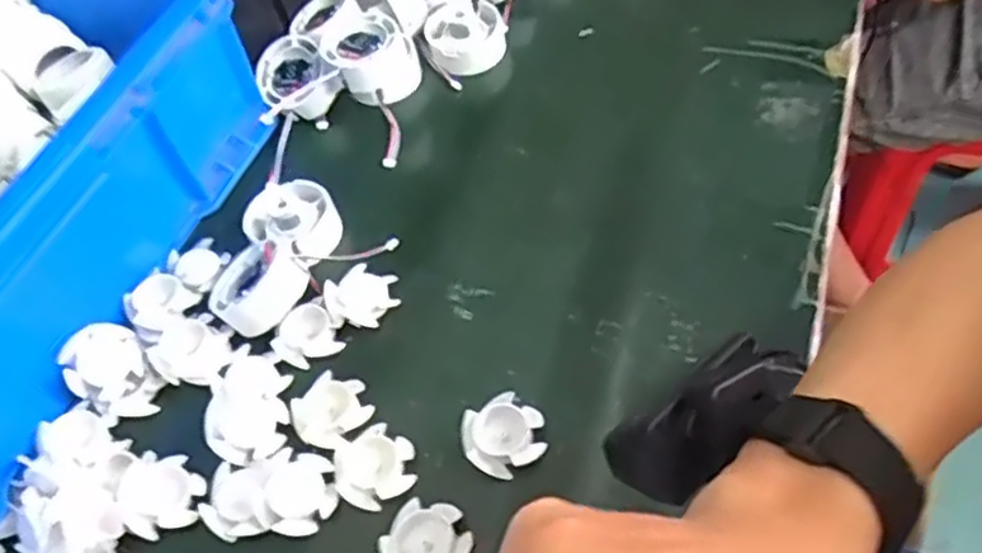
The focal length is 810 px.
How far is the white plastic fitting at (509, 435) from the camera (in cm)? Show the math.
Edge pixels: (504, 391), (504, 480)
Actual span ≈ 4.5 cm
Span in pixels = 480 - 391 = 89 px
Distance from the camera = focal length × actual span / span in pixels = 810 × 4.5 / 89 = 41.0 cm
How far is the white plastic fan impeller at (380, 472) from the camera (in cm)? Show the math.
Edge pixels: (376, 423), (376, 512)
Actual span ≈ 4.5 cm
Span in pixels = 512 - 423 = 89 px
Distance from the camera = focal length × actual span / span in pixels = 810 × 4.5 / 89 = 41.0 cm
